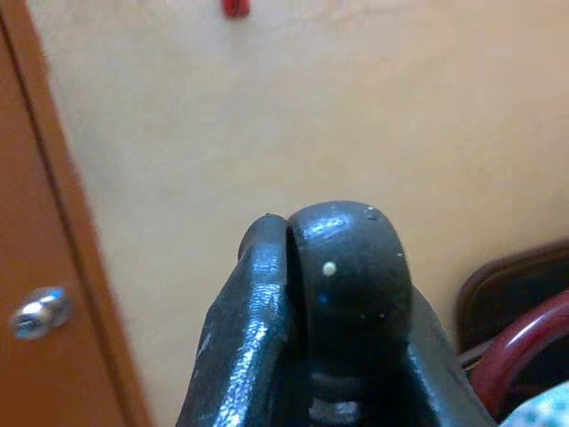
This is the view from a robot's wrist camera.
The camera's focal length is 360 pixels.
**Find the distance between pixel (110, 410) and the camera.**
Roughly 54.5 cm.

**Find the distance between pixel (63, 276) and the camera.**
Roughly 50.5 cm.

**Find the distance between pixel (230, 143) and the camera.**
Roughly 53.1 cm.

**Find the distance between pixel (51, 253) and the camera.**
Roughly 49.8 cm.

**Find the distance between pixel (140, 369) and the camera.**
Roughly 54.6 cm.

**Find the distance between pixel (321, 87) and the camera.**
Roughly 54.8 cm.

